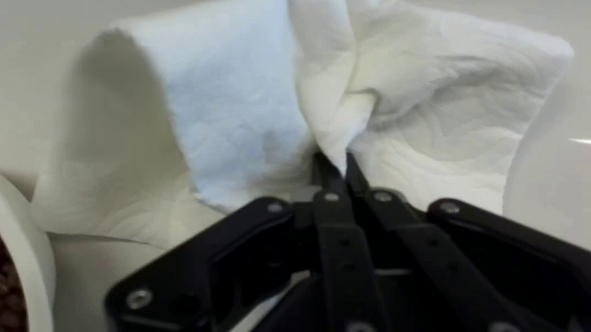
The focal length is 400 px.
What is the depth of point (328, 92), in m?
0.158
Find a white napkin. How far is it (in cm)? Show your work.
Pixel: (246, 79)
Edge pixels: (58, 130), (559, 78)
Span in the image = √((559 − 58)² + (130 − 78)²) = 504 px
Real span ≈ 19.8 cm
Depth = focal length × real span / span in the image = 400 × 19.8 / 504 = 15.7 cm
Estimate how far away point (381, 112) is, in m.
0.160
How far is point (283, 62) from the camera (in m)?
0.154
